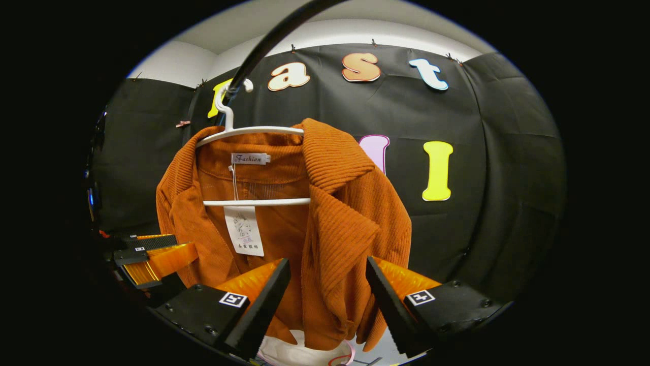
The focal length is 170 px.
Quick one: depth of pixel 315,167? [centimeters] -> 13.2
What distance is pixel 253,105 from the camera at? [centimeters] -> 68.0
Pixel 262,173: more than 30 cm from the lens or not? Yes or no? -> no
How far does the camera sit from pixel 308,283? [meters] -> 0.169
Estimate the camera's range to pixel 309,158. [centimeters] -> 13.5
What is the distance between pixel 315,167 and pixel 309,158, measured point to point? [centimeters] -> 1.1
